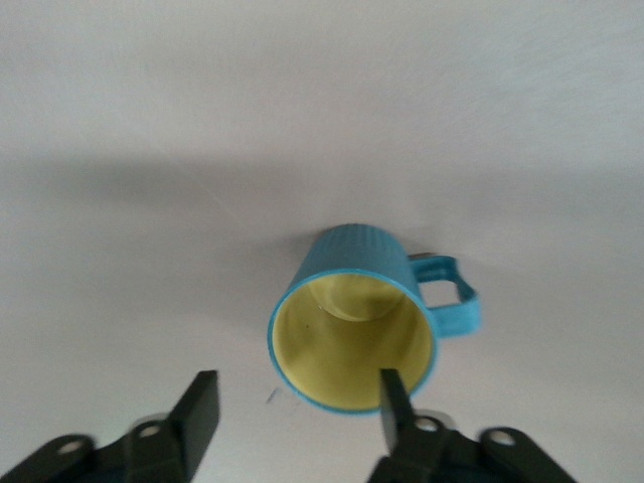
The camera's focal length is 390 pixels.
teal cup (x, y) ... column 354, row 327
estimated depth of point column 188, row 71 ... 249 mm.
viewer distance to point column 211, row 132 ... 258 mm.
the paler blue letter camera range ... No paler blue letter in this image.
